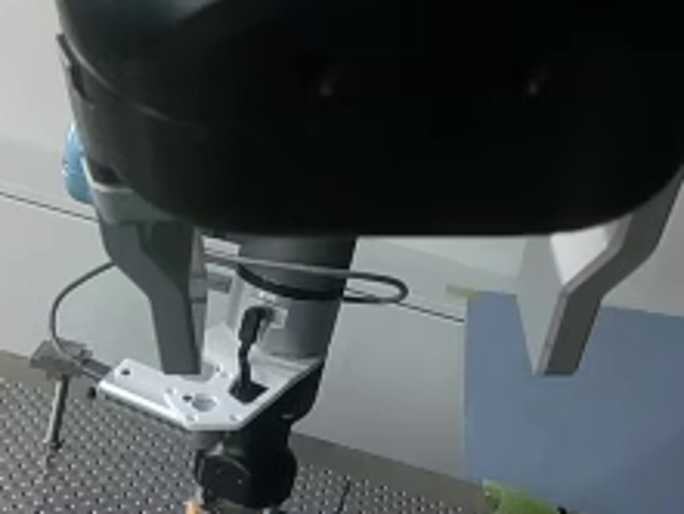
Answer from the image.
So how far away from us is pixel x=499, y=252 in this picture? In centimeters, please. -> Its depth is about 155.2 centimeters.
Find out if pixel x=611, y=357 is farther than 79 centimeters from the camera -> yes
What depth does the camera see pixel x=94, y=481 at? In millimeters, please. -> 847 millimeters, roughly.
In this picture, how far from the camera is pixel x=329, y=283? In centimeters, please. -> Close to 60.7 centimeters.
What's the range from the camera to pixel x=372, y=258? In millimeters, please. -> Estimated at 1561 millimeters.
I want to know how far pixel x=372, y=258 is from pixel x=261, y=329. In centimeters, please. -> That's roughly 96.9 centimeters.
